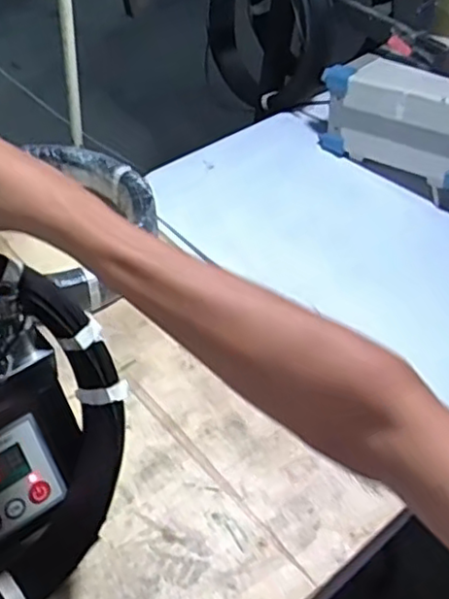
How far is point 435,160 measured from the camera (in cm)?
107.3

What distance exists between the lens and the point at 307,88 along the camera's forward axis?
4.201 ft

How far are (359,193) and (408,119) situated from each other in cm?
14.4

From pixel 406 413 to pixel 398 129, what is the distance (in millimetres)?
808

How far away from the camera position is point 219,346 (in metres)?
0.41

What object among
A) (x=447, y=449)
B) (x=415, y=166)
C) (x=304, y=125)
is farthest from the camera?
(x=304, y=125)

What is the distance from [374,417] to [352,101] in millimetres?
851

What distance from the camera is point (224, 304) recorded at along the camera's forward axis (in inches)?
16.01

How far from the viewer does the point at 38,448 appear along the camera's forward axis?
0.54 metres

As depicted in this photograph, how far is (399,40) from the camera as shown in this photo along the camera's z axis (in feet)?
3.60

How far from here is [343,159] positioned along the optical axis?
1183 mm

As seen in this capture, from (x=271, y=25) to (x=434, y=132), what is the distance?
504 millimetres

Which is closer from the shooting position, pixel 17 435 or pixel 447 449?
pixel 447 449

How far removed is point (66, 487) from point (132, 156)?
240.0cm

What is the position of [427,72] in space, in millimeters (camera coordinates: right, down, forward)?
(324, -365, 1062)

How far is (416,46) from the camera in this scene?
1.08 meters

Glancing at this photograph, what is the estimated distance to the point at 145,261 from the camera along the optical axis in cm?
41.1

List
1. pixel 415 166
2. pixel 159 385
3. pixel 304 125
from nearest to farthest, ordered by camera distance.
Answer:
pixel 159 385
pixel 415 166
pixel 304 125

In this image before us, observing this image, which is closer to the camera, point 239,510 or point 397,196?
point 239,510

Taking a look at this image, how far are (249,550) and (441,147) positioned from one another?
2.312 feet

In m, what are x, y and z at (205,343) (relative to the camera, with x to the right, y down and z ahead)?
(-0.012, 0.027, 0.412)

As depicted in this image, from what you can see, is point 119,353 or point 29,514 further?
point 119,353

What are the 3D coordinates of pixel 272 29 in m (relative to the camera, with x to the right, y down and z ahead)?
(0.099, -0.566, 1.367)
